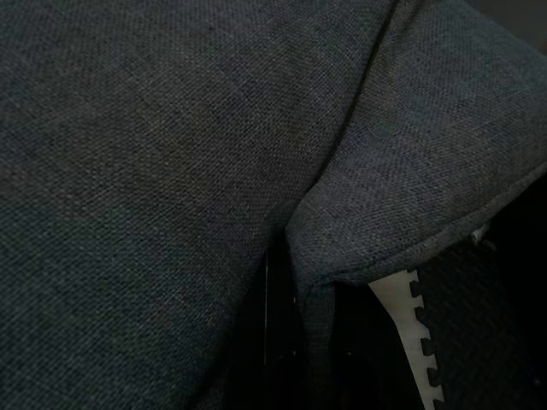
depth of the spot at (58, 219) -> 6.3 cm.
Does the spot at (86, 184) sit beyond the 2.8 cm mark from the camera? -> Yep.
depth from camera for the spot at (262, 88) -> 7.8 cm.
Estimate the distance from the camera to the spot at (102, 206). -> 6.4 cm.
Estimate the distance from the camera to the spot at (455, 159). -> 7.2 cm.
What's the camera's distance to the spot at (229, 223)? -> 7.5 cm.
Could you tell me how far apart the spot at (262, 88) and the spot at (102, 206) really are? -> 4.2 cm.
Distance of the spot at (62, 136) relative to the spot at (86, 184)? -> 1.0 cm.
